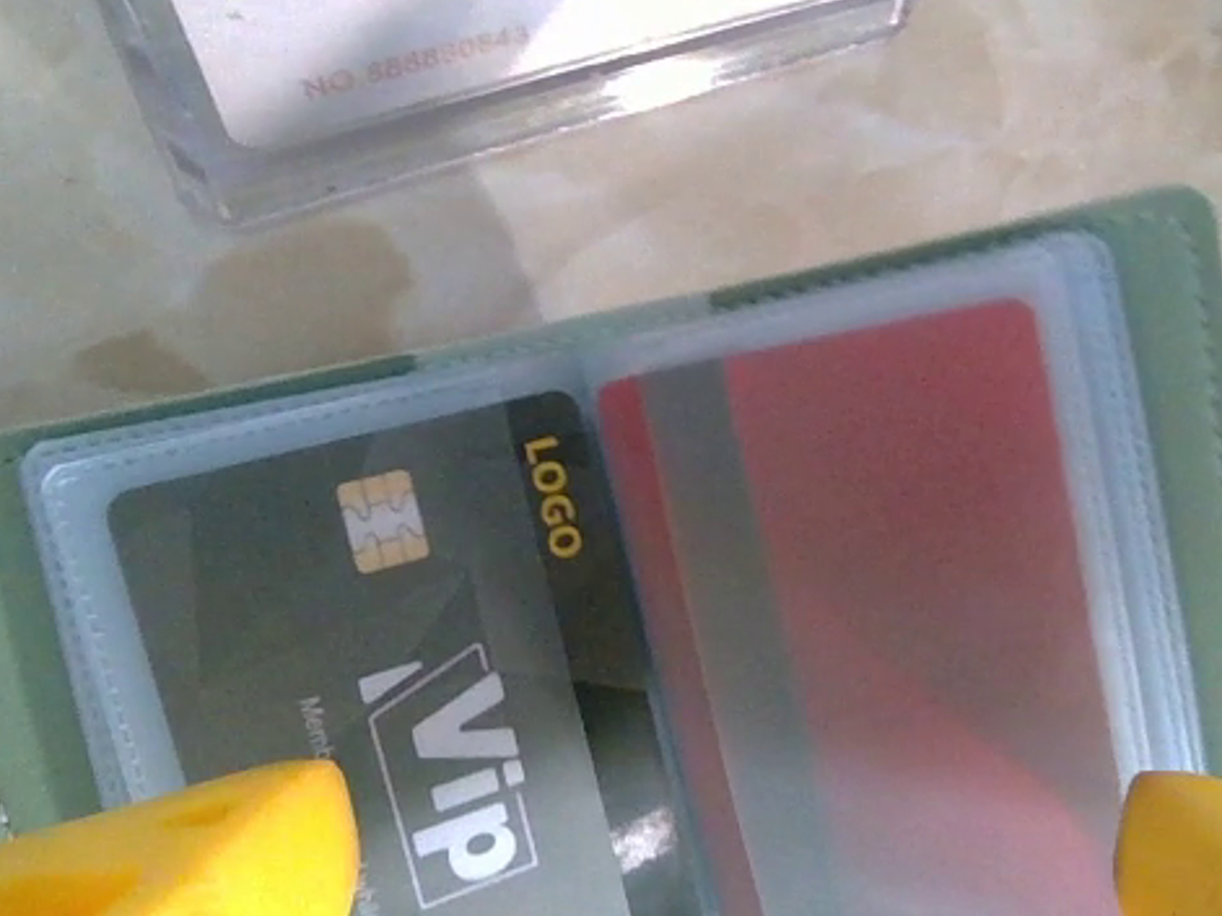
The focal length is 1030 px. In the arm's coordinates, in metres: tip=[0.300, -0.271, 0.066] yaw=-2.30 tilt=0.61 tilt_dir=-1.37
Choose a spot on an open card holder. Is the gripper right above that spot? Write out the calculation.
Open card holder: at (1186, 465)
Where the gripper would land: (618, 721)
Error right in the picture ≈ 0.051 m
Error up in the picture ≈ 0.033 m
Picture right, in the arm's axes = (cos(yaw), sin(yaw)) = (cos(-2.30), sin(-2.30)) = (-0.666, -0.746)
Picture up, in the arm's axes = (-sin(yaw), cos(yaw)) = (0.746, -0.666)
Move = error right * picture right + error up * picture up = 0.051 * (-0.666, -0.746) + 0.033 * (0.746, -0.666) = (-0.009, -0.060) m
Goal = tip + move = (0.300, -0.271) + (-0.009, -0.060) = (0.291, -0.331) m
Length of the move = sqrt((-0.009)^2 + (-0.060)^2) = 0.061 m
Lined up (within 0.02 m)? 0.061 >= 0.02, so no
